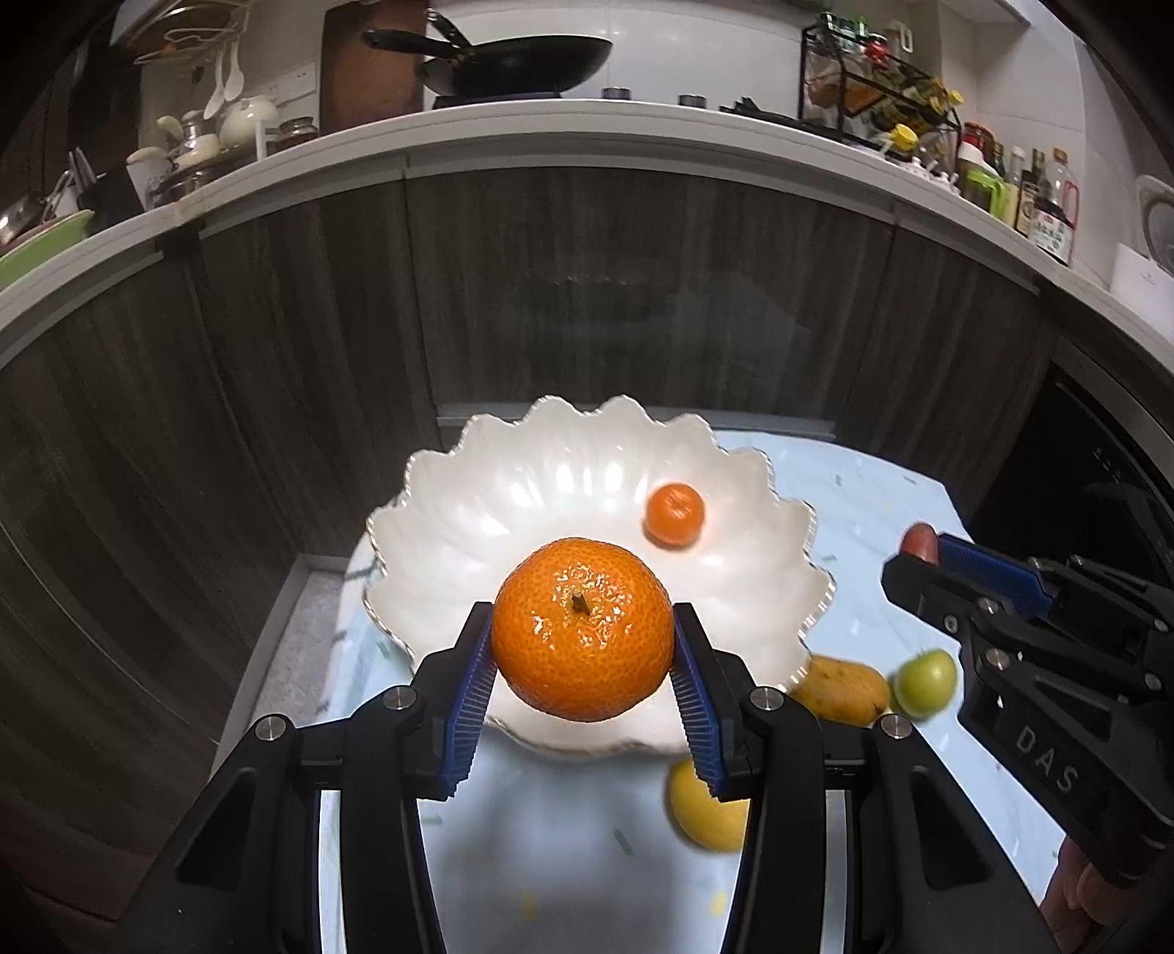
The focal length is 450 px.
Prompt: If the mandarin at (676, 514) and the green fruit at (927, 681) exchange spots in this image, where does the green fruit at (927, 681) sit relative to the mandarin at (676, 514), left or right?
Response: left

Prompt: Say someone nudges the green fruit at (927, 681) straight away from the middle of the picture. Would it slide right or left?
Response: right

